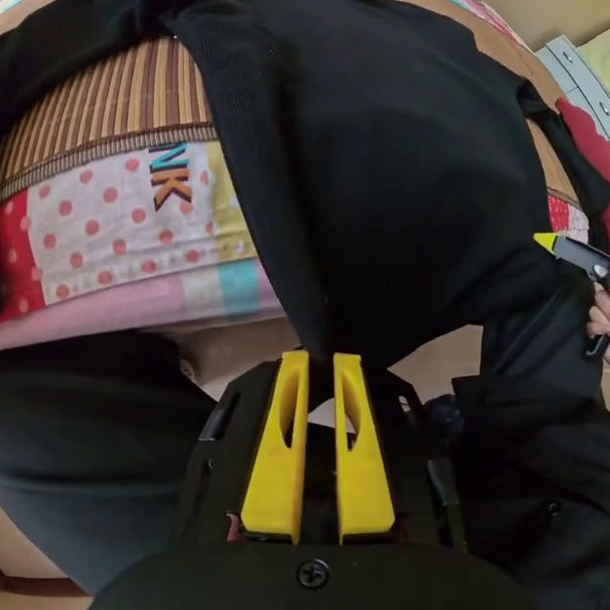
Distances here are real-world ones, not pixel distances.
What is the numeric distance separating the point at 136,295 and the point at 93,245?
54mm

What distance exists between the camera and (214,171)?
0.649 feet

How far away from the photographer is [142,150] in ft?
0.566

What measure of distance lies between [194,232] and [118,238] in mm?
59

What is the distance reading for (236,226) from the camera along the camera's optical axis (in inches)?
8.59

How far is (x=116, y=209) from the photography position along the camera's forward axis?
0.172 m

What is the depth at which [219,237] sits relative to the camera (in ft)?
0.710

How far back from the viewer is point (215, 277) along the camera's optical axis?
231mm

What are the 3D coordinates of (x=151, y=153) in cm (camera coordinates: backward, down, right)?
(-17.6, -11.7, -11.4)

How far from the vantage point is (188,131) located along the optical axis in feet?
0.609

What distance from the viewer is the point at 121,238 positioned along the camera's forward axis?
0.586 feet

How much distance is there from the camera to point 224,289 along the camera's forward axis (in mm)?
238

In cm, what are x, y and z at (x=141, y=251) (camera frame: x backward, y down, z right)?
(-18.9, -4.4, -12.3)

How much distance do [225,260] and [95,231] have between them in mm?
107

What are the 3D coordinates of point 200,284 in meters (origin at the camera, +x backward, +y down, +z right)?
(-0.225, -0.020, -0.088)
